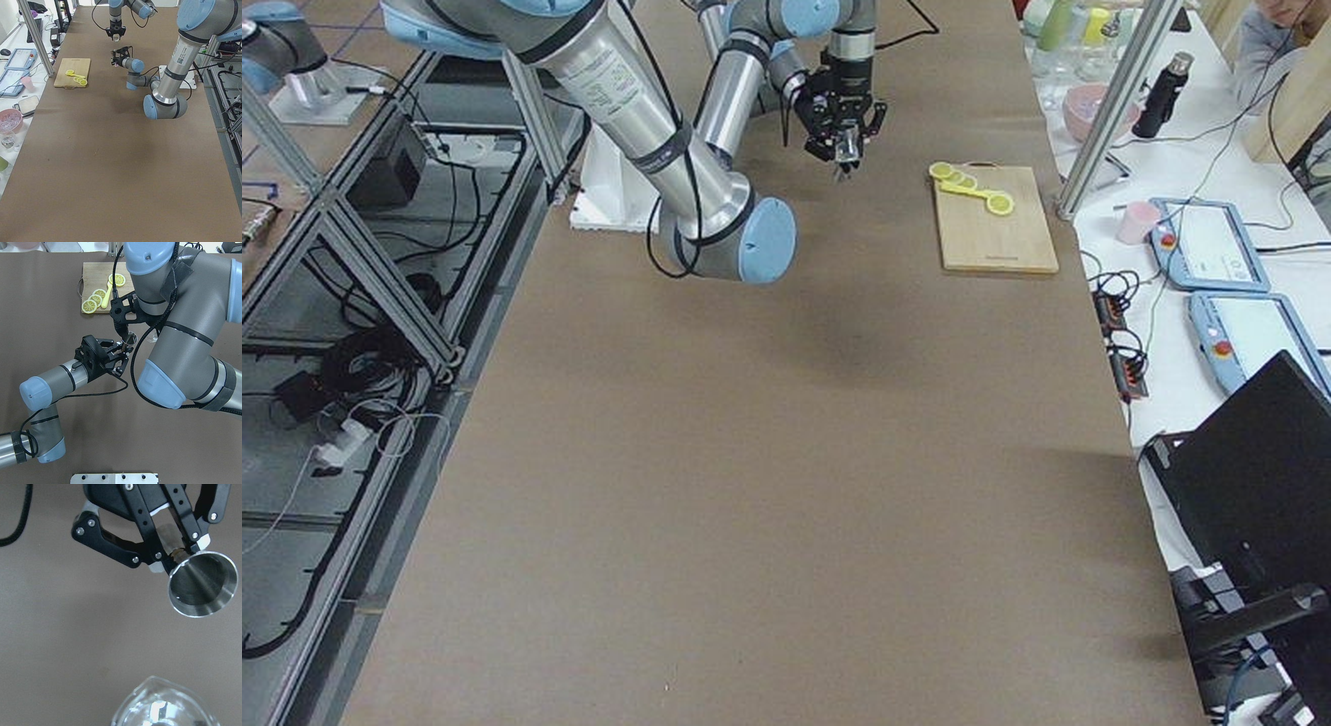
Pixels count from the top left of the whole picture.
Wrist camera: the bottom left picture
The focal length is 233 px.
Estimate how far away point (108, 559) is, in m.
0.352
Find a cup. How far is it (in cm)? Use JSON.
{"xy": [202, 585], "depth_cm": 17.9}
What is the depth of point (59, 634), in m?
0.384
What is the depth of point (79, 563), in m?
0.354
